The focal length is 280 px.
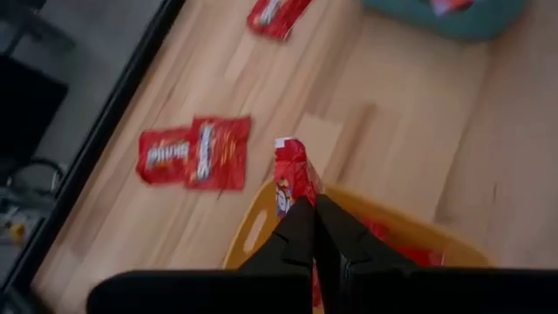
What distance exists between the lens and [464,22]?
0.22m

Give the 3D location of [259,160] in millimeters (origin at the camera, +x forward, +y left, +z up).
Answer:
(280, 21, 0)

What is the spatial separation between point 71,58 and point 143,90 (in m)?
2.33

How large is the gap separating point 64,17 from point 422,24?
3.12 metres

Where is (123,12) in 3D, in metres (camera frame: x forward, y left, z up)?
(2.059, 1.162, 1.083)

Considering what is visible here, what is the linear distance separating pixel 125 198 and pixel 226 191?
13.9 cm

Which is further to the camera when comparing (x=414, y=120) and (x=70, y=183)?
(x=70, y=183)

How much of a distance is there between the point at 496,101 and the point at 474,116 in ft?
0.06

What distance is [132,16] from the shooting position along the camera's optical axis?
1.99 meters

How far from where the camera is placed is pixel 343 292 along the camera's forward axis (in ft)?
0.21

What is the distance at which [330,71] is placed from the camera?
0.28m

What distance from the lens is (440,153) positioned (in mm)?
221

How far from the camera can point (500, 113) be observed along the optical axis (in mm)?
214

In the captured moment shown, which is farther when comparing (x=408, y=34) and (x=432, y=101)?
(x=408, y=34)

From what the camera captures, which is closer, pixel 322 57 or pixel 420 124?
pixel 420 124

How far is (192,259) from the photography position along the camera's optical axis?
0.896 ft

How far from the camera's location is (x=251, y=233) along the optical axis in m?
0.22

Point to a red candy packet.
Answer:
(293, 177)
